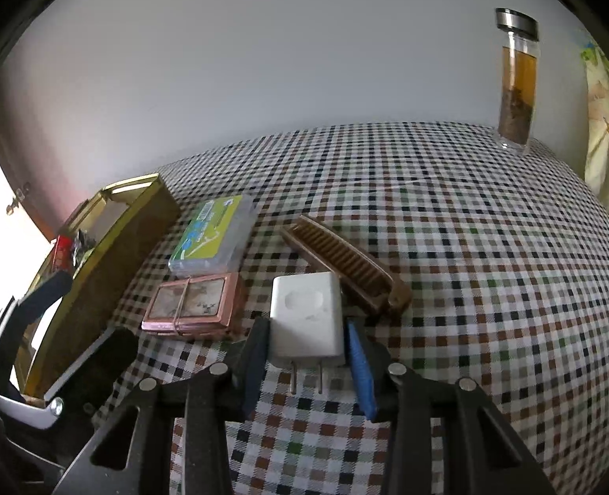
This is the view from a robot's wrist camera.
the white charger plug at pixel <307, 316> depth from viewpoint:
10.8 cm
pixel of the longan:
No longan in view
